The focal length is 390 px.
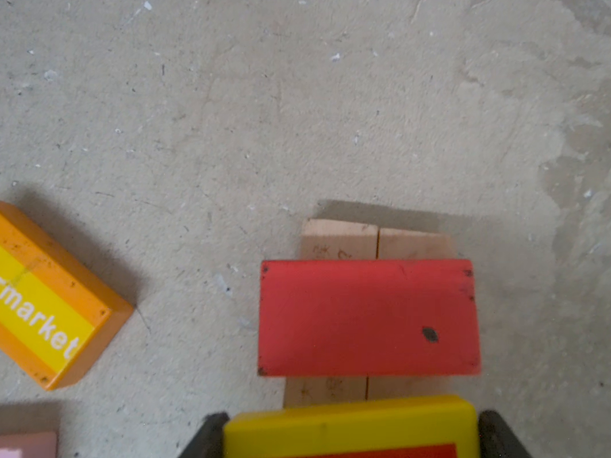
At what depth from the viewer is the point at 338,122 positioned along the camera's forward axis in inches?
5.79

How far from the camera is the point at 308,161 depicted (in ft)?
0.476

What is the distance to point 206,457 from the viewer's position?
3.33 inches

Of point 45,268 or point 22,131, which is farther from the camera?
point 22,131

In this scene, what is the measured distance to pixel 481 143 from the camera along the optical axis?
0.141 metres

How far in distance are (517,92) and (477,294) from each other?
76 mm

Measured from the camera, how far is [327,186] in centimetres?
14.3

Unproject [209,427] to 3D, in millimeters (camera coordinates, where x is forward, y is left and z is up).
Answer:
(95, 22, -43)

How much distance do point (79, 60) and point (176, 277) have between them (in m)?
0.090

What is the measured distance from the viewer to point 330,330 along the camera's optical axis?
106mm

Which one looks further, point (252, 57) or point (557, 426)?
point (252, 57)

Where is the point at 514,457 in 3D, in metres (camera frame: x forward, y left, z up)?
(0.071, -0.040, -0.040)

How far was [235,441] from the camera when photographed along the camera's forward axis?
8.8 centimetres

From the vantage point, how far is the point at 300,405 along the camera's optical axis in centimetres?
11.8

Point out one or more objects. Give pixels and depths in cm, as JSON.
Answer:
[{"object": "red block", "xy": [368, 316], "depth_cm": 10.6}]

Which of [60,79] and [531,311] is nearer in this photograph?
[531,311]

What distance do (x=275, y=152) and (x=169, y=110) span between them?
0.043 metres

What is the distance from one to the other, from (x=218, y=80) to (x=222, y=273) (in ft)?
0.229
